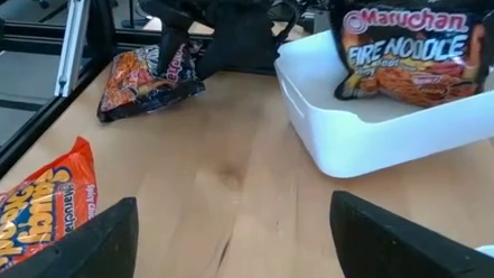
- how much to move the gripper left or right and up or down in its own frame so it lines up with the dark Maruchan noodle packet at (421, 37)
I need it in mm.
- 180 mm to the right and 40 mm up
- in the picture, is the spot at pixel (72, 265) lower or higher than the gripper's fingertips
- lower
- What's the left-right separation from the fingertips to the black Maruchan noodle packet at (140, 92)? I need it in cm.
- 7.4 cm to the left
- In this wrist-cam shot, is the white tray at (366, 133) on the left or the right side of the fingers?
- right
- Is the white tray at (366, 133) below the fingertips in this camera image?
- no
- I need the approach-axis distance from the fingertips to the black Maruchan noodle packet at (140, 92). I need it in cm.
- 31.4 cm
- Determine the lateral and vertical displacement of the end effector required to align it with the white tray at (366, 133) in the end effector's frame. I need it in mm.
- 123 mm to the right and 29 mm down
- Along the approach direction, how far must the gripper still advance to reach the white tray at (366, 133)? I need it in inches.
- 6.8 in
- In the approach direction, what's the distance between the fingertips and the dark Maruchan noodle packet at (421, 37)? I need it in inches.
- 8.7 in
